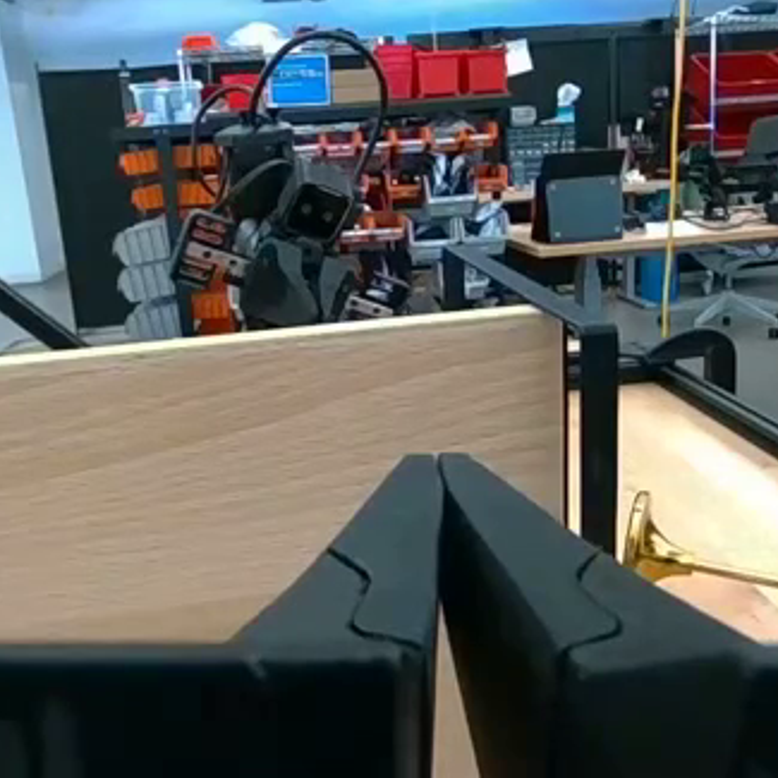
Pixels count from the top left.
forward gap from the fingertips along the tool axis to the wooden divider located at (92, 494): 0.120 metres.
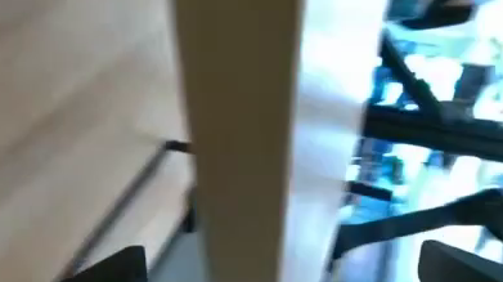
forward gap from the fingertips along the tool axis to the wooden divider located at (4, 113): 0.084 metres.
